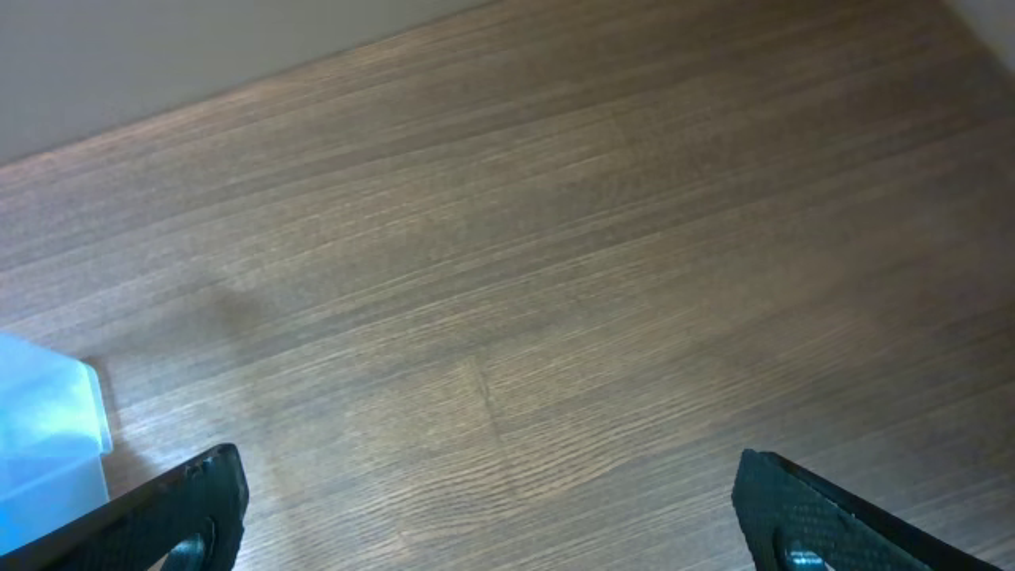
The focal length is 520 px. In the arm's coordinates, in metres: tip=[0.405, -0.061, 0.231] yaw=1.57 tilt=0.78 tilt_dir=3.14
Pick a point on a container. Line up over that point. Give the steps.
Container: pixel (54, 427)
Spot straight below the gripper: (504, 471)
Offset right in the picture ≈ -0.269 m
Offset up in the picture ≈ 0.023 m
Picture right, in the arm's axes = (cos(yaw), sin(yaw)) = (cos(1.57), sin(1.57)) = (0.001, 1.000)
Picture up, in the arm's axes = (-sin(yaw), cos(yaw)) = (-1.000, 0.001)
Move = offset right × picture right + offset up × picture up = -0.269 × (0.001, 1.000) + 0.023 × (-1.000, 0.001) = (-0.023, -0.269) m
Target = tip + move = (0.405, -0.061) + (-0.023, -0.269) = (0.382, -0.330) m
Distance to move = √((-0.023)² + (-0.269)²) = 0.270 m
Already lined up (within 0.02 m)? 0.270 ≥ 0.02, so no
